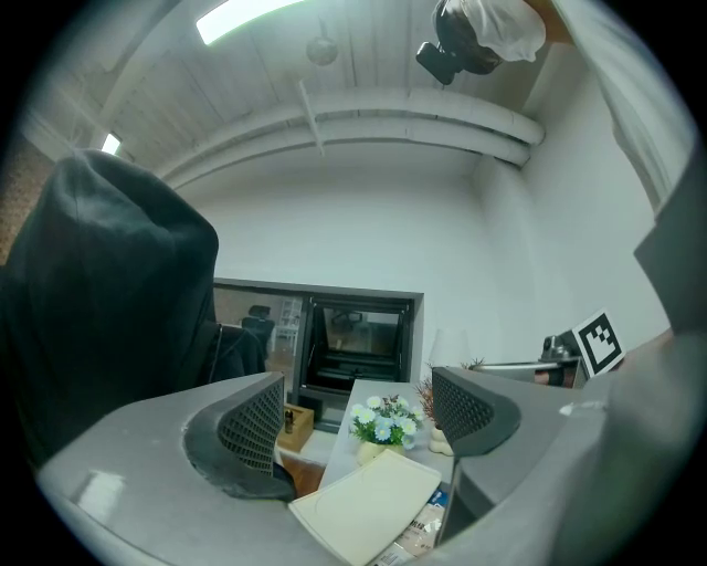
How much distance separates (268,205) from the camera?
1.460 meters

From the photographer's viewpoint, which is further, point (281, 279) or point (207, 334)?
point (281, 279)

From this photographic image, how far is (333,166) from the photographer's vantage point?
1479mm

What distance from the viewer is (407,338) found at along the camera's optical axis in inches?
49.51

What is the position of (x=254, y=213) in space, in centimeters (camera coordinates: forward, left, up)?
(145.8, 100.8, 69.9)

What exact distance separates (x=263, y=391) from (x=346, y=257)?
117.1 centimetres

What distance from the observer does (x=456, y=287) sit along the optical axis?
1063 mm

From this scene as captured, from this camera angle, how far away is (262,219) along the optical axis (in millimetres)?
1424

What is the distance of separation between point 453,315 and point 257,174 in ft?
7.732

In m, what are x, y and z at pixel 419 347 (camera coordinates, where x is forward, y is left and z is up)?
(1.045, -0.435, -0.436)

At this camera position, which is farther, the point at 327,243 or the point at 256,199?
the point at 256,199

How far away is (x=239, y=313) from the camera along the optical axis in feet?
5.524

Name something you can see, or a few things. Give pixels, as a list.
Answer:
- packets [425,534]

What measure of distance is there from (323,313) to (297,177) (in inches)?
55.84

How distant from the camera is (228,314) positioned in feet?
5.597

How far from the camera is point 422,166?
1359 mm

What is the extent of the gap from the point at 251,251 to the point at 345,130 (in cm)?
124.8

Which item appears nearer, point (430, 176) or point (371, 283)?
point (371, 283)
